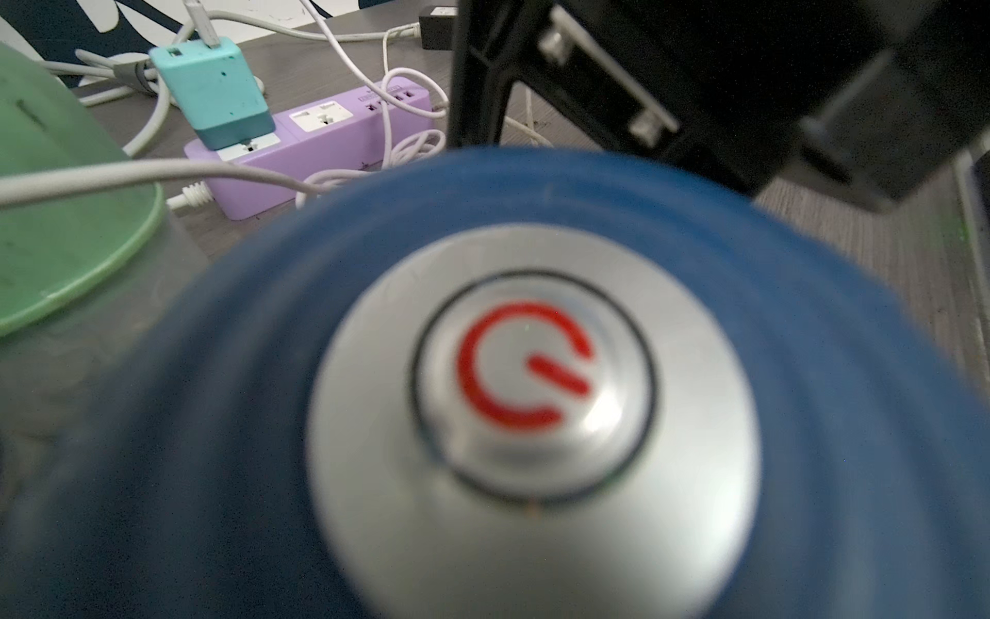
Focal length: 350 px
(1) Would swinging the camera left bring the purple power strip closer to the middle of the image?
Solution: Yes
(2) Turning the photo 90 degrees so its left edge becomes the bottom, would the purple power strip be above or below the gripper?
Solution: Below
